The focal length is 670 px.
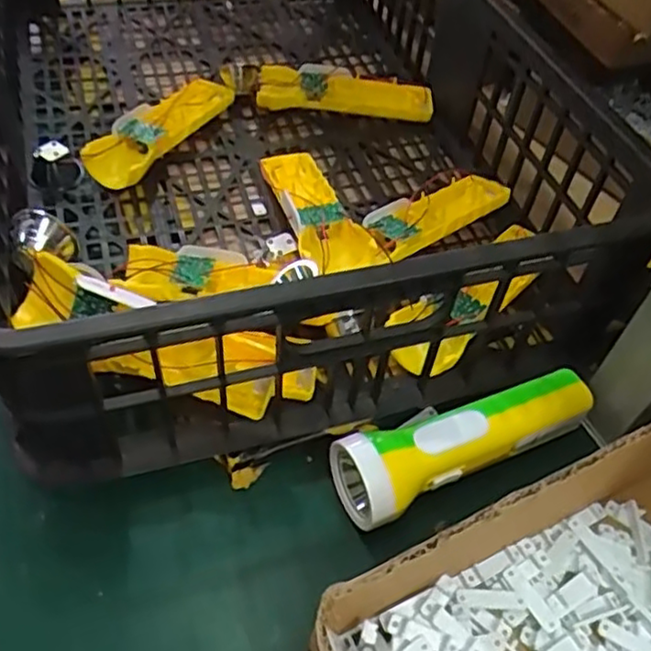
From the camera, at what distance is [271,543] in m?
0.392

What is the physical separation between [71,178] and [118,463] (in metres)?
0.266

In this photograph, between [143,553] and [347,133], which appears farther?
[347,133]

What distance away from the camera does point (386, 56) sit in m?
0.734

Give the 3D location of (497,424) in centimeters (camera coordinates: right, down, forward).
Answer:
(10.3, 5.9, 40.2)

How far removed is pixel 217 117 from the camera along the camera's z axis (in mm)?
621

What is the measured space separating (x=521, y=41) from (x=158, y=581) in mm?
451

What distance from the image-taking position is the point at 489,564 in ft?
1.213

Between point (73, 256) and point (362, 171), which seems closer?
point (73, 256)

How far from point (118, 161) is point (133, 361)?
0.215 metres

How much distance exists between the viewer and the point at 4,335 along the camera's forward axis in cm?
28.1

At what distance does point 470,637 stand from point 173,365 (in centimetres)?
21.2

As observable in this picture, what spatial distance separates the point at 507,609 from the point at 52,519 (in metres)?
0.260

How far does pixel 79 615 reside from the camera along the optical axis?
1.165ft

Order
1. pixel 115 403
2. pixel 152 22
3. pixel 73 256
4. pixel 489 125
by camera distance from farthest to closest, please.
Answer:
pixel 152 22, pixel 489 125, pixel 73 256, pixel 115 403

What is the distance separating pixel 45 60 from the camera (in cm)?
65.4

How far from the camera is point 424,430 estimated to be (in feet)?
1.286

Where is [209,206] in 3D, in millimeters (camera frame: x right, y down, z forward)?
(-95, -97, 550)

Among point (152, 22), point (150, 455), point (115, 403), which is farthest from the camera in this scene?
point (152, 22)

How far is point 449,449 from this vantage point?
1.276ft

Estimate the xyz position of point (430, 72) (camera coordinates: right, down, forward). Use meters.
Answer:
(0.103, -0.247, 0.657)

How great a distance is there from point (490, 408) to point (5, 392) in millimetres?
269

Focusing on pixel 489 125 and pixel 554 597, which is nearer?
pixel 554 597
